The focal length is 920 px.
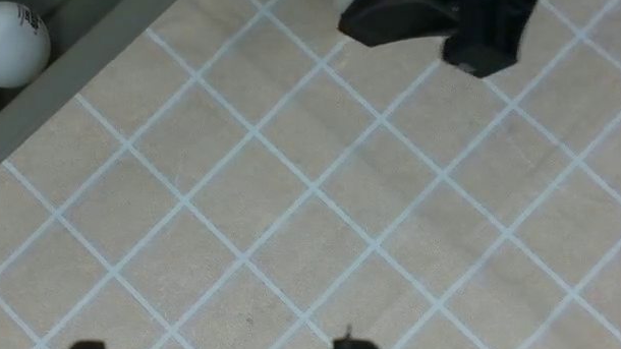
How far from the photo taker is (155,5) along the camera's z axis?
0.36 metres

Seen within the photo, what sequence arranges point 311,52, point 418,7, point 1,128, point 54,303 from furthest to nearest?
point 311,52, point 54,303, point 418,7, point 1,128

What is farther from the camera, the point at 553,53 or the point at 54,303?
the point at 553,53

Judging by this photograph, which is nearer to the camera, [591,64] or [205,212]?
[205,212]

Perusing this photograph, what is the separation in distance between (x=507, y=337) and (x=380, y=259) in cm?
6.7

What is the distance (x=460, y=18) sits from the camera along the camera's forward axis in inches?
14.24

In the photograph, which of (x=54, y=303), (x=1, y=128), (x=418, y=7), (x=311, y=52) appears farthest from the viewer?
(x=311, y=52)

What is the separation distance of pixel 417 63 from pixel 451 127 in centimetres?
3.6

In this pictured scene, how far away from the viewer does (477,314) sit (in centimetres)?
43.9

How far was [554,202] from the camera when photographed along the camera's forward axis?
451 millimetres

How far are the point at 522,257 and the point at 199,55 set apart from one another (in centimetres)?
18.2

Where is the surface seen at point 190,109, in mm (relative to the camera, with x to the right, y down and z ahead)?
(-58, -32, 446)

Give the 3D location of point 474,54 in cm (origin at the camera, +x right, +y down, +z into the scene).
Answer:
(6.2, -4.6, 36.3)

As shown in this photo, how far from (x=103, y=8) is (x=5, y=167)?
0.09 m

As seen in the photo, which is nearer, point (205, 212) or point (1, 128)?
point (1, 128)

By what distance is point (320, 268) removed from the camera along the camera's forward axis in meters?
0.44

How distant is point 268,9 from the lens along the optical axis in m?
0.46

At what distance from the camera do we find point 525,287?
443 mm

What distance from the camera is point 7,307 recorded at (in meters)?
0.42

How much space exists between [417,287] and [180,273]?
111mm

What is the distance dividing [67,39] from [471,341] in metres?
0.24

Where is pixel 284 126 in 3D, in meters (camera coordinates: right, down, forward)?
(-0.013, -0.023, 0.448)

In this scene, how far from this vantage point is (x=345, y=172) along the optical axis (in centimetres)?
44.6
